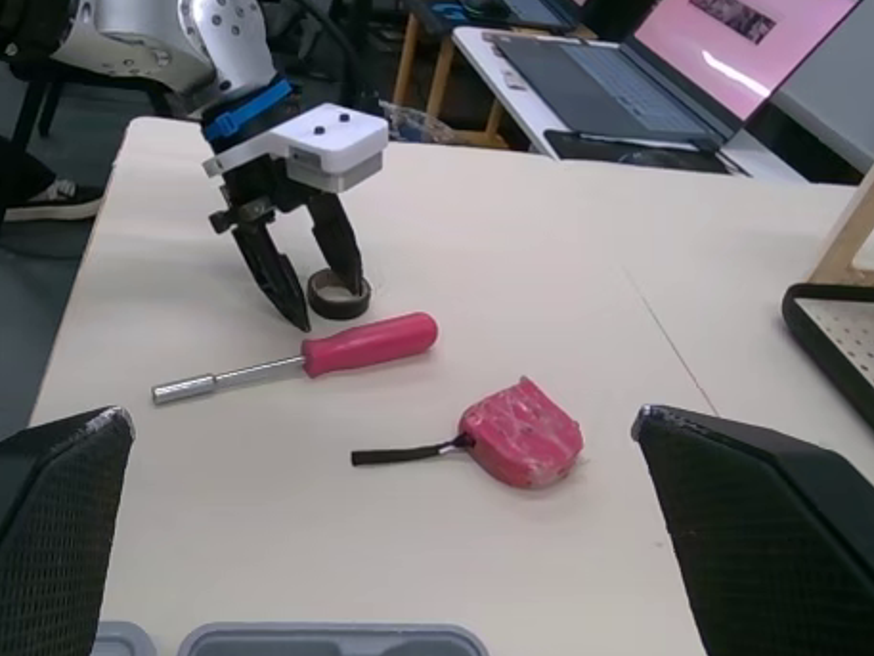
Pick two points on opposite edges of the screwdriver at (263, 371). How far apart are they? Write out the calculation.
Physical span ≈ 16.8 cm
Opposite edges: (153, 399), (437, 328)
Apparent span = √((437 - 153)² + (399 - 328)²) = 293 px
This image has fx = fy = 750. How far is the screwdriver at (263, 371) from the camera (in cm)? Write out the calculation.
Distance from the camera = focal length × physical span / apparent span = 750 × 16.8 / 293 = 43.0 cm
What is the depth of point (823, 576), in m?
0.07
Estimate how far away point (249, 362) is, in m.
0.43
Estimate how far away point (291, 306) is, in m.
0.45
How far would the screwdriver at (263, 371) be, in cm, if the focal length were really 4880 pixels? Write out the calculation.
Distance from the camera = focal length × physical span / apparent span = 4880 × 16.8 / 293 = 279.8 cm
